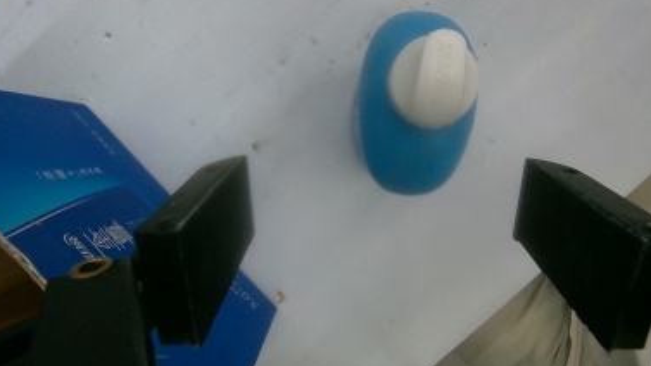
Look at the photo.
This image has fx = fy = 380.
Prompt: Which has the larger distance to the camera, the box seen at (71, 194) or the white cap seen at (434, 71)?
Response: the box

Prompt: How wide does the white cap seen at (434, 71) measure, in centimetres?
Response: 3.2 centimeters

